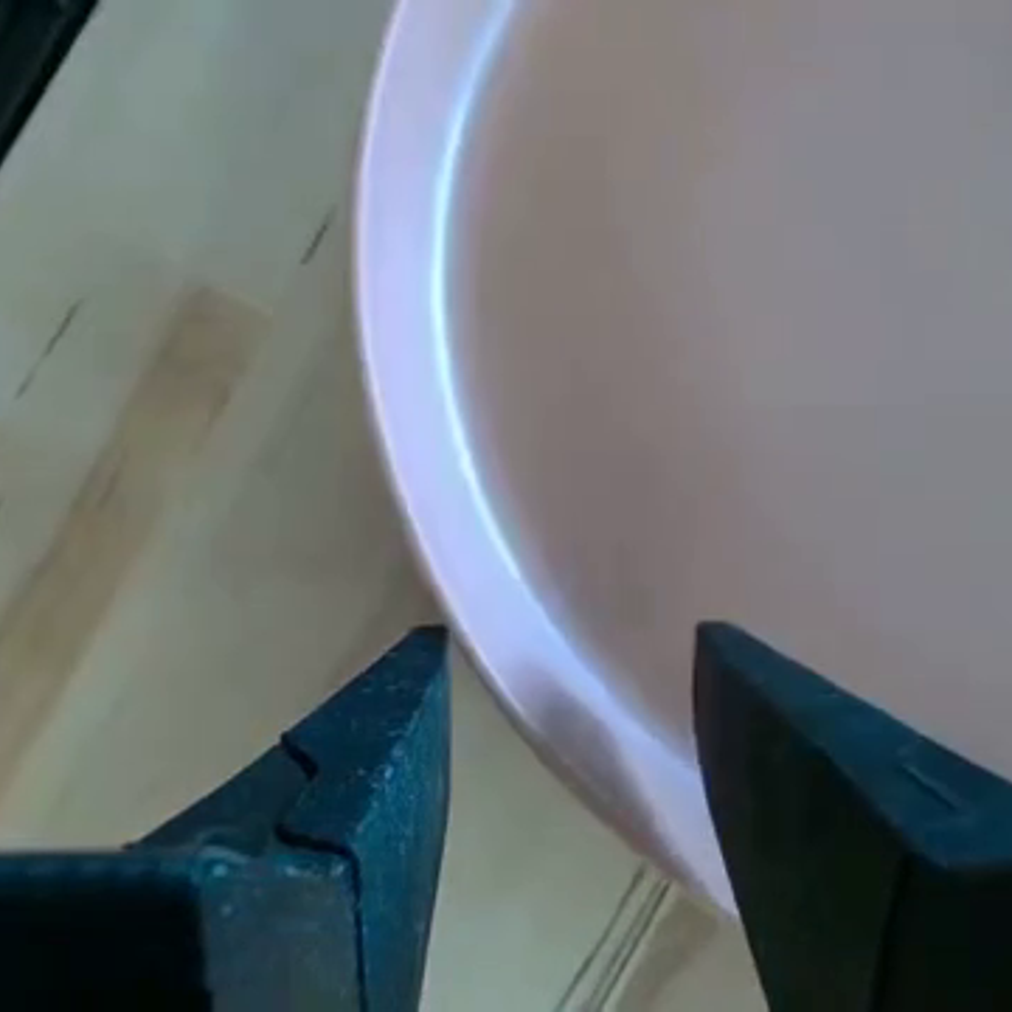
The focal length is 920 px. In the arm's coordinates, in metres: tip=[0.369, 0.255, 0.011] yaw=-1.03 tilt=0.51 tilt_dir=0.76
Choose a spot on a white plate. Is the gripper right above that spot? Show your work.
White plate: at (864, 285)
Spot straight below the gripper: (579, 662)
Offset right in the image ≈ 0.038 m
Offset up in the image ≈ 0.050 m
Image right, in the arm's axes = (cos(yaw), sin(yaw)) = (cos(-1.03), sin(-1.03)) = (0.515, -0.857)
Image up, in the arm's axes = (-sin(yaw), cos(yaw)) = (0.857, 0.515)
Move = offset right * image right + offset up * image up = 0.038 * (0.515, -0.857) + 0.050 * (0.857, 0.515) = (0.062, -0.007) m
Target = tip + move = (0.369, 0.255) + (0.062, -0.007) = (0.431, 0.248) m
Distance to move = sqrt(0.062^2 + (-0.007)^2) = 0.062 m
Lined up (within 0.02 m)? 0.062 >= 0.02, so no
